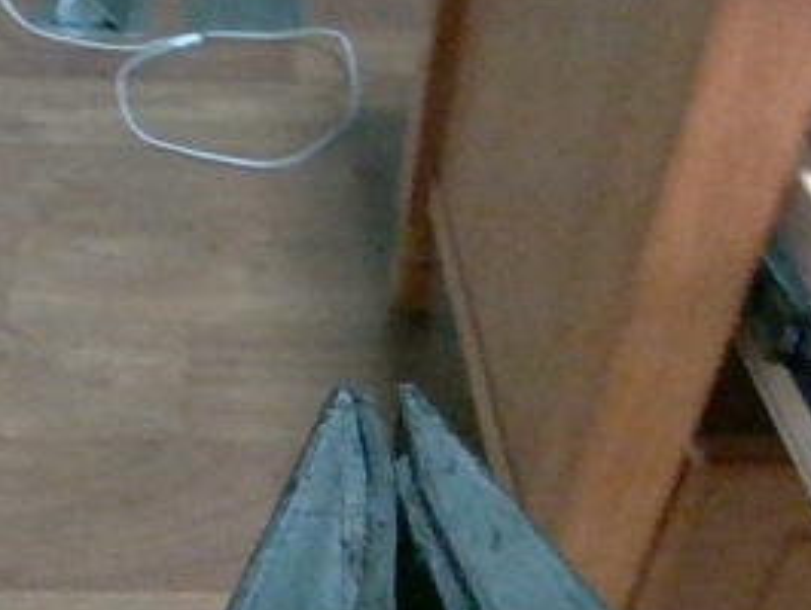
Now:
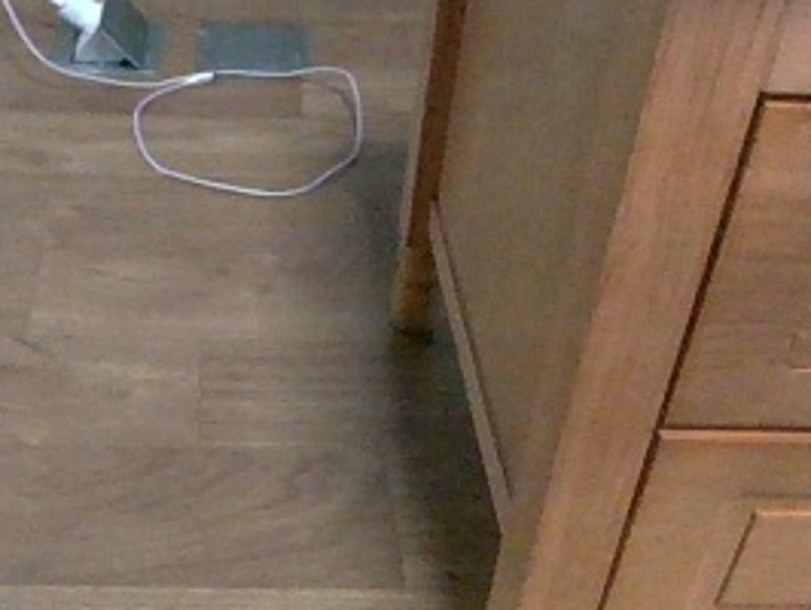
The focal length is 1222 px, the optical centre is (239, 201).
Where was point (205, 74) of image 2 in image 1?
[193, 36]
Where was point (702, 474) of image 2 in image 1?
[735, 497]
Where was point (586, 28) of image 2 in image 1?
[616, 10]
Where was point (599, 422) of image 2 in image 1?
[624, 446]
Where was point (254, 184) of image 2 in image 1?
[244, 154]
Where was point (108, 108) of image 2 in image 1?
[90, 72]
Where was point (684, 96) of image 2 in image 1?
[735, 95]
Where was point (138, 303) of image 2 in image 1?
[122, 283]
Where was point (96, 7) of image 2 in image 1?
out of view
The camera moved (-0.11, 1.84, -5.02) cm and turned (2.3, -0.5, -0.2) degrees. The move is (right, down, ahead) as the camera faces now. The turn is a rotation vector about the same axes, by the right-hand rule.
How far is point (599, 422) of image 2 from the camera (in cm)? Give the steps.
Match in image 1: (624, 446)
Lens distortion: small
Without the rotation = (624, 446) rotated by (-2.3, 0.5, 0.2) degrees = (638, 500)
Shift in y = 500 - 422 = 78 px
Pixels from centre = 500 - 201 = 299 px
Depth = (focal length * move down - pixels from centre * move ahead) / shift = (1222 * 1.84 - 299 * (-5.02)) / 78 = (2248.48 - (-1500.98)) / 78 = 3749.46 / 78 = 48.1 cm
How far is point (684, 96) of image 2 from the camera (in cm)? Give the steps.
Match in image 1: (735, 95)
Lens distortion: small
Without the rotation = (735, 95) rotated by (-2.3, 0.5, 0.2) degrees = (746, 146)
Shift in x = 746 - 684 = 62 px
Pixels from centre = 746 - 239 = 507 px
Depth = (focal length * move right - pixels from centre * move ahead) / shift = (1222 * (-0.11) - 507 * (-5.02)) / 62 = (-134.42 - (-2545.14)) / 62 = 2410.72 / 62 = 38.9 cm
